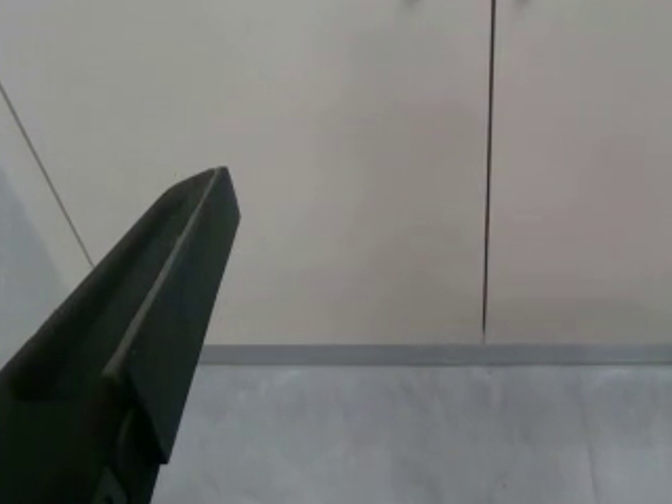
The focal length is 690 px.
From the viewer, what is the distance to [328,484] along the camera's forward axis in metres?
0.783

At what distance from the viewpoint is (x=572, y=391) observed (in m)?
0.822

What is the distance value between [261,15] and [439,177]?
7.87 inches

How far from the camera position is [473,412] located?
0.819 m

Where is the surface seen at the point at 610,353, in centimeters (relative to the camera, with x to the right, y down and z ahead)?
(34.5, 12.9, 82.8)

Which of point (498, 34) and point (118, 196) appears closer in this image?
point (498, 34)

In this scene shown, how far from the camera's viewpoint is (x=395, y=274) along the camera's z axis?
68.5 centimetres

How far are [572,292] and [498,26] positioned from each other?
318 mm

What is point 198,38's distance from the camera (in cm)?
51.5

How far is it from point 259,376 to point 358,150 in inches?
16.36

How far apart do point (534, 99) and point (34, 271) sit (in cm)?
48.8

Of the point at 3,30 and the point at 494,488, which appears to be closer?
the point at 3,30

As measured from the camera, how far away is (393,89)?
20.70 inches

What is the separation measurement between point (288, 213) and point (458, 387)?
0.352 metres

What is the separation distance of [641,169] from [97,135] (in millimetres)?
461

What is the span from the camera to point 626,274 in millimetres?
651

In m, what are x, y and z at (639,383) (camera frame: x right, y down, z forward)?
(0.378, 0.165, 0.815)

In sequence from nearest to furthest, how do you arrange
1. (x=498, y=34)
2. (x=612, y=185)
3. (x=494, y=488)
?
(x=498, y=34) < (x=612, y=185) < (x=494, y=488)

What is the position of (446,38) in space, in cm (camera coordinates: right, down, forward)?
(8.0, -15.7, 48.8)

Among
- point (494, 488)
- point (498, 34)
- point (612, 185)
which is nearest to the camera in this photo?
point (498, 34)

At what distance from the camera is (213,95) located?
1.806ft

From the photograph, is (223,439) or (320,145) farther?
(223,439)

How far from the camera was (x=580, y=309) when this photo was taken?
2.292 feet
